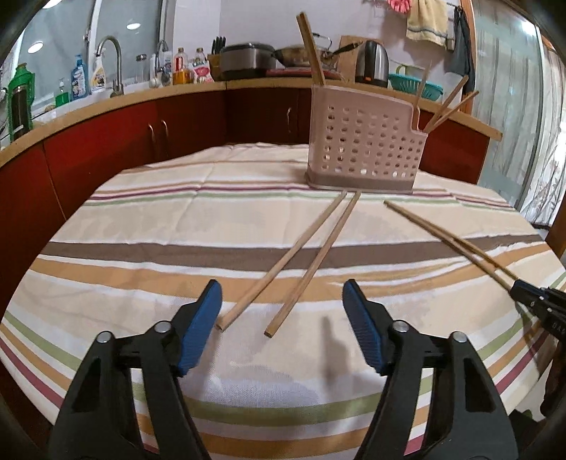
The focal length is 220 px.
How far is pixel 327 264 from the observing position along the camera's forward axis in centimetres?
18.9

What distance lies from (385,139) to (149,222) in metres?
0.32

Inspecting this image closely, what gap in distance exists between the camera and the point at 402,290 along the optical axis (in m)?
0.16

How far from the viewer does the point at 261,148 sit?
0.51 m

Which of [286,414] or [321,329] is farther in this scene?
[321,329]

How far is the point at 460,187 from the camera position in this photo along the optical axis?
382mm

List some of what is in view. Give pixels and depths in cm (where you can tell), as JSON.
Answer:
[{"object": "striped cloth", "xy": [177, 226], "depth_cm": 22.3}, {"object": "glass door", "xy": [509, 88]}, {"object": "pink perforated utensil holder", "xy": [366, 145], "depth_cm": 26.7}]

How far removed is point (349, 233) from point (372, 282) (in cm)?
6.9

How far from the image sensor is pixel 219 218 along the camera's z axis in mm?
239

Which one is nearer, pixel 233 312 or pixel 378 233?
pixel 233 312

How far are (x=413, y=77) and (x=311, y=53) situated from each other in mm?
920

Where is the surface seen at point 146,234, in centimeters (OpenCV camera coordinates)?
(-15.3, 0.7, 20.9)

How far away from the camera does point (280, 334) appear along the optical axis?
0.437 feet

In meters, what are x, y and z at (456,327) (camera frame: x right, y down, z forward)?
(0.145, 0.083, 0.126)

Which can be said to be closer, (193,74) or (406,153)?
(406,153)

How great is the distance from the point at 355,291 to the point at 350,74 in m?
1.26

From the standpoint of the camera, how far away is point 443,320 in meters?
0.13

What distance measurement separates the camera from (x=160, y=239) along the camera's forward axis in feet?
0.67
